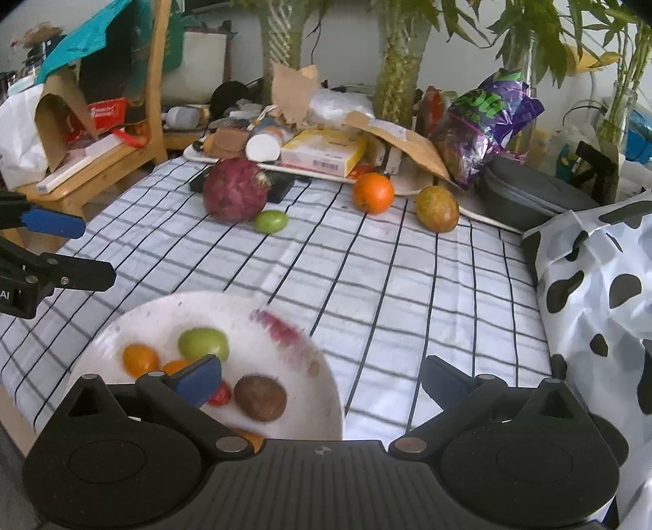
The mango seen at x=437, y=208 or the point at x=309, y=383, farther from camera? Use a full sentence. Of the mango seen at x=437, y=208 and the point at x=309, y=383, the more distant from the viewpoint is the mango seen at x=437, y=208.
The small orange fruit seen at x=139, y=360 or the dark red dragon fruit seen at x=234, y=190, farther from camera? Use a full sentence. Of the small orange fruit seen at x=139, y=360 and the dark red dragon fruit seen at x=234, y=190, the more distant from the viewpoint is the dark red dragon fruit.
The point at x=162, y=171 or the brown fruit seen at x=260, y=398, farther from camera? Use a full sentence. Of the point at x=162, y=171 and the brown fruit seen at x=260, y=398, the more distant from the viewpoint is the point at x=162, y=171.
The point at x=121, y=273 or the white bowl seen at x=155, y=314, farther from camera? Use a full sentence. Of the point at x=121, y=273 and the white bowl seen at x=155, y=314, the more distant from the viewpoint is the point at x=121, y=273.
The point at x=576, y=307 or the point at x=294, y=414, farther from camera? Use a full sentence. Of the point at x=576, y=307 and the point at x=294, y=414, the more distant from the viewpoint is the point at x=576, y=307.
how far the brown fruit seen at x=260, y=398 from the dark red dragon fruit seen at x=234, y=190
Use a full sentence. The brown fruit seen at x=260, y=398 and the dark red dragon fruit seen at x=234, y=190 sit about 22.0 cm from each other.
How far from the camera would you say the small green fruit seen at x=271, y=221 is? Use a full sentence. Measured from the camera, the small green fruit seen at x=271, y=221 is 32.9 cm away.
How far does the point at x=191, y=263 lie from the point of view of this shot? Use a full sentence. Along the camera's viewing axis, the point at x=191, y=263 is 30.4 cm out.
